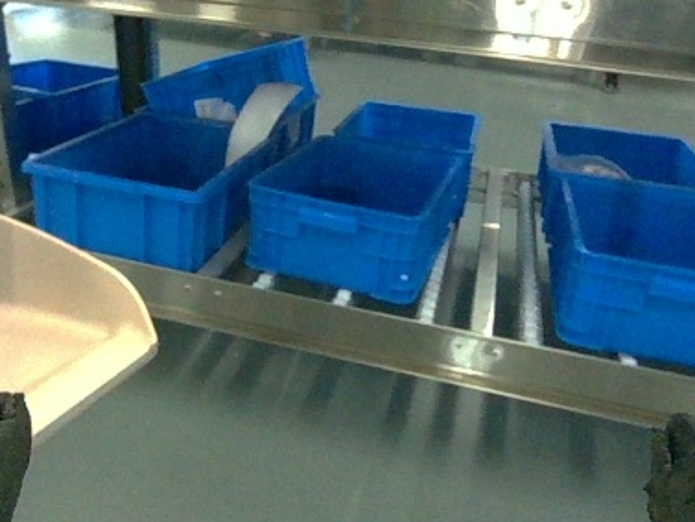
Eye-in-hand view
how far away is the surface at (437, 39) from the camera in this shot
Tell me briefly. In camera coordinates, the surface at (437, 39) has a depth of 0.93 m.
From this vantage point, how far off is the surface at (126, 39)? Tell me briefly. Seen from the camera, the surface at (126, 39) lies at a depth of 1.87 m.
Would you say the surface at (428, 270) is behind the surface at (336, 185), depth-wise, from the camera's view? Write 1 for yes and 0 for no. 0
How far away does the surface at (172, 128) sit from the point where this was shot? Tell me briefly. Looking through the camera, the surface at (172, 128) is about 1.64 m away.
